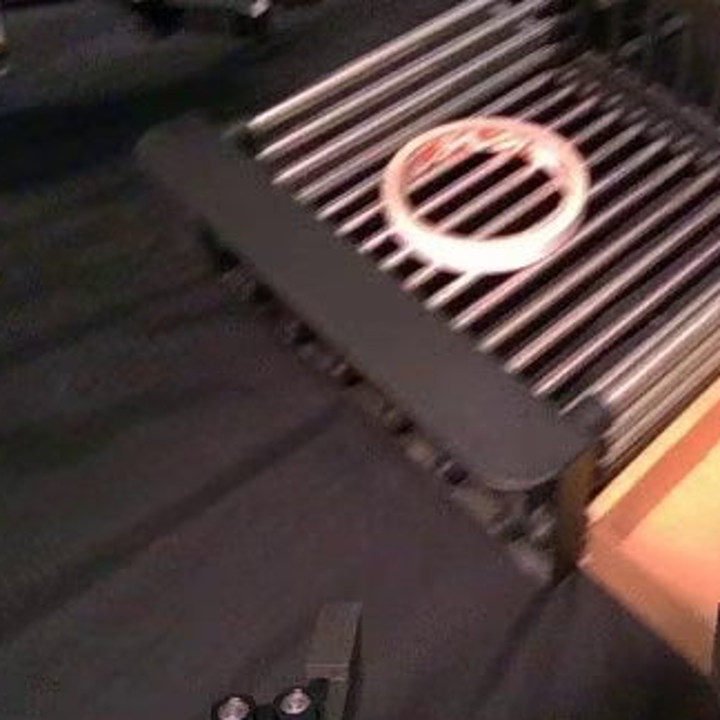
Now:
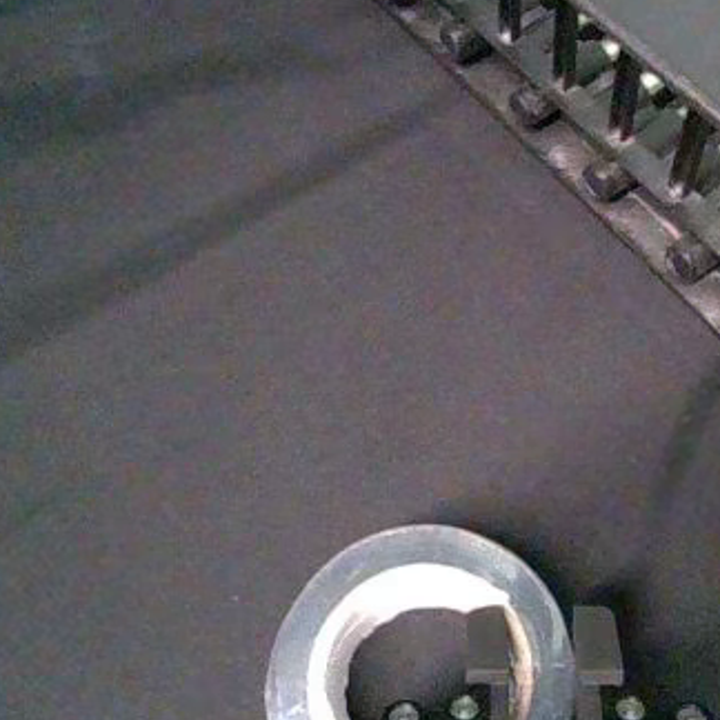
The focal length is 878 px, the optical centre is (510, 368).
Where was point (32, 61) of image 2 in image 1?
[27, 402]
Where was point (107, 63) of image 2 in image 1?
[85, 400]
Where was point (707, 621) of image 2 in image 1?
out of view
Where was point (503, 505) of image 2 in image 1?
[380, 719]
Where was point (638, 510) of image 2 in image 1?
[478, 713]
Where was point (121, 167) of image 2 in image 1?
[96, 481]
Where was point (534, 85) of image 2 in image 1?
[394, 405]
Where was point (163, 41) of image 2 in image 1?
[126, 380]
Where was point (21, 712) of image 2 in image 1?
out of view
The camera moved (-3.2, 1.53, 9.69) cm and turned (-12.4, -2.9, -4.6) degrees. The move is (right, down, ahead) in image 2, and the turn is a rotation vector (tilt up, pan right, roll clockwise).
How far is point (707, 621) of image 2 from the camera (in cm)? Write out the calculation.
Same point in image 1: out of view, so can't triangulate
Depth by eye ≈ 19.4 cm
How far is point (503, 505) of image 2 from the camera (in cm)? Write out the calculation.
Same point in image 1: (380, 719)
Lens distortion: small
Without the rotation = (380, 719) rotated by (12.4, 2.9, 4.6) degrees = (413, 503)
Parallax in x = 413 − 503 = -90 px
Pixels from centre = 413 − 510 = -97 px
Depth = (focal length × move right − pixels from centre × move ahead) / parallax = (878 × (-3.2) − (-97) × 9.69) / (-90) = (-2809.6 − (-939.93)) / (-90) = -1869.67 / (-90) = 20.8 cm
